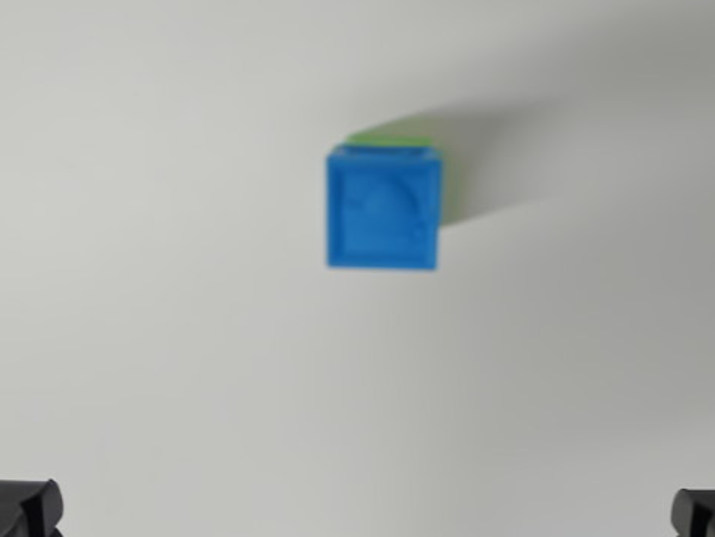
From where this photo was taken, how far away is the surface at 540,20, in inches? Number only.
17.1
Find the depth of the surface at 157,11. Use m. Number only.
0.444
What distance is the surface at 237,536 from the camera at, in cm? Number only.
52.3
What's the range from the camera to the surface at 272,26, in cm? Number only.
44.3
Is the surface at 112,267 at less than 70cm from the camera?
yes
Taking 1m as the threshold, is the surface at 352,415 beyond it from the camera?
no
